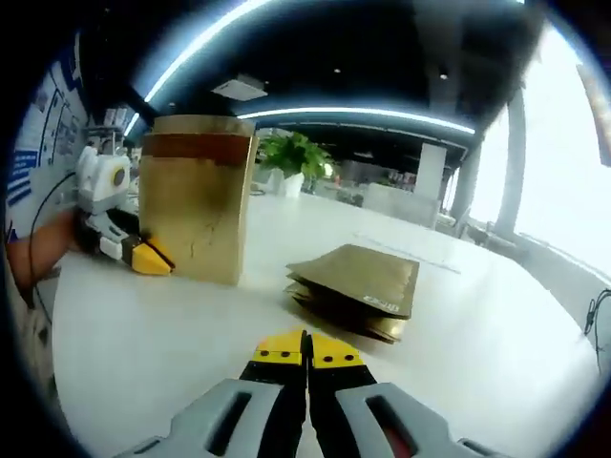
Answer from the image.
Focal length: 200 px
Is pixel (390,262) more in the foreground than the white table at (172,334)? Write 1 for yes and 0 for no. 0
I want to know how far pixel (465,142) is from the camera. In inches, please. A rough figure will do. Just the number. 141
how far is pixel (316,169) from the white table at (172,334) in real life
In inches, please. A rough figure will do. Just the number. 34
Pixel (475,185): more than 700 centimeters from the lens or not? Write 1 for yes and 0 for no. 0
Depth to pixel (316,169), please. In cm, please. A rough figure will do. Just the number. 89
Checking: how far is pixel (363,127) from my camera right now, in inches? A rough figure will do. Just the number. 182
